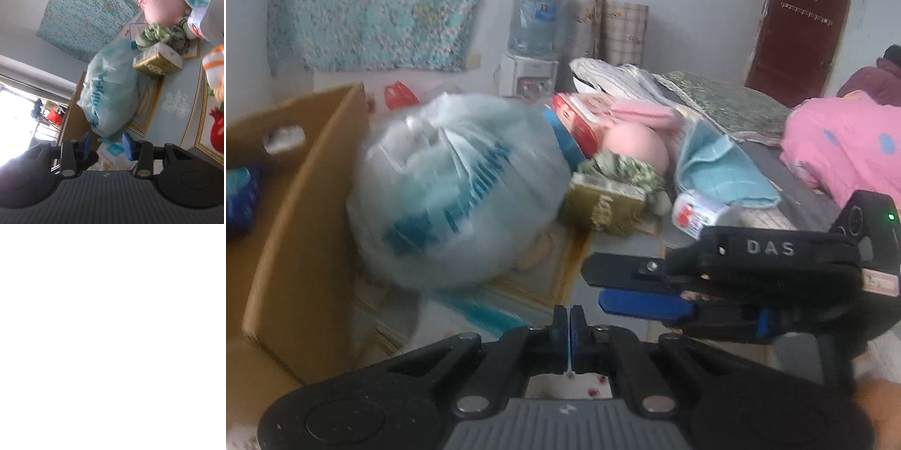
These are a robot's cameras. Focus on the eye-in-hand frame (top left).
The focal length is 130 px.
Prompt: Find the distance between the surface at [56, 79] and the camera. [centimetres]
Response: 164.9 cm

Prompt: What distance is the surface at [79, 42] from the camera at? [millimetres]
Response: 1774 mm

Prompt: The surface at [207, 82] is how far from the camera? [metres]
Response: 0.127 m

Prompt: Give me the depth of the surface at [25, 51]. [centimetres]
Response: 146.3 cm

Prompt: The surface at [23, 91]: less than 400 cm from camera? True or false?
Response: true

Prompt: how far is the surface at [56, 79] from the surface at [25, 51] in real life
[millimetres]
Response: 706 mm

